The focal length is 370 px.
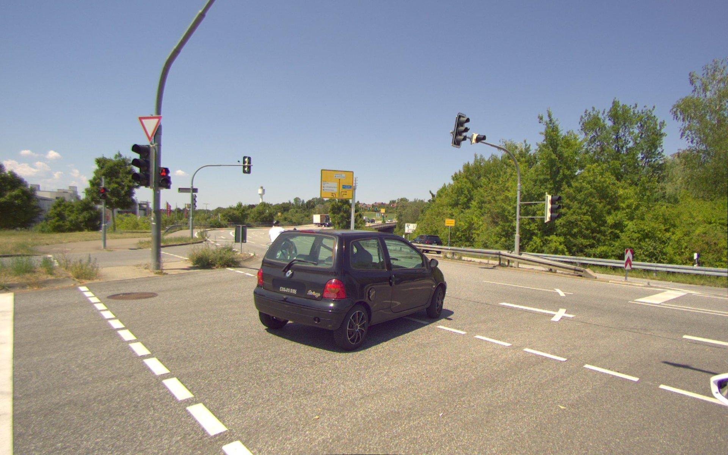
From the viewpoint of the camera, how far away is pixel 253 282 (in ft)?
14.4

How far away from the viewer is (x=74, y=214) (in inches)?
1713

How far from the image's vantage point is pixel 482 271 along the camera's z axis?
48.3 feet

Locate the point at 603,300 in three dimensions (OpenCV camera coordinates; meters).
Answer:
(5.58, 1.59, 8.80)

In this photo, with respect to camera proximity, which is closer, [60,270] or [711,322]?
[711,322]

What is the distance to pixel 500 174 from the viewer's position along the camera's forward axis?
32911mm

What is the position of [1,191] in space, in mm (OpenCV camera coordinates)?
(-32030, -3288, 32716)

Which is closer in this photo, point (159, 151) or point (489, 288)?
point (489, 288)

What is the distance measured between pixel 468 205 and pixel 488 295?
30.6 m

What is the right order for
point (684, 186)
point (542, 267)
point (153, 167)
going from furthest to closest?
point (684, 186) > point (542, 267) > point (153, 167)

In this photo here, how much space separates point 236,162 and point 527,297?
2718 centimetres

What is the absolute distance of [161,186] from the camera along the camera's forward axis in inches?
432

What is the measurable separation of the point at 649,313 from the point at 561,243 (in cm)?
1779

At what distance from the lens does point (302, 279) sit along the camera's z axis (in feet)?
13.6

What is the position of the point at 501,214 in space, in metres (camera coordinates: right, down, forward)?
(11.77, -1.30, 32.56)

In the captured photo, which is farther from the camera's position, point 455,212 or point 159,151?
point 455,212

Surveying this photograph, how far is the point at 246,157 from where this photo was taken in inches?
1229

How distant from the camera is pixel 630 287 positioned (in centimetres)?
1161

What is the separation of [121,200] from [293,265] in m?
41.2

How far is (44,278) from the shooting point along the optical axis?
7.75m

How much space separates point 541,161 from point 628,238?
26.3ft

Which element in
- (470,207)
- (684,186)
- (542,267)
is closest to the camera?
(542,267)

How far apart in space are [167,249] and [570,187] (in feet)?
76.7
